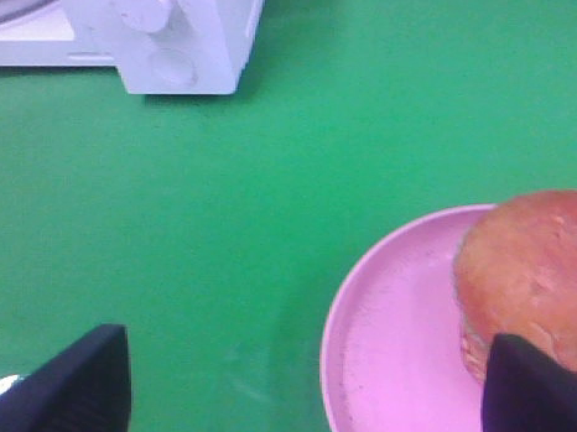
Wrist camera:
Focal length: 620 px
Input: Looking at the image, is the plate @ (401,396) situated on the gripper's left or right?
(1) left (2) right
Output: 2
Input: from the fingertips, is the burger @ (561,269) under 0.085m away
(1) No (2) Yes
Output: 1
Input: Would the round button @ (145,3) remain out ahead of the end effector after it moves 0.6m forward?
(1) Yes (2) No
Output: 2
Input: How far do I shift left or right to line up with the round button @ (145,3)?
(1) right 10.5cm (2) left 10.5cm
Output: 2
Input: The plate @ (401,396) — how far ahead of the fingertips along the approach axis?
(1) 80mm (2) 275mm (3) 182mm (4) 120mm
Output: 3
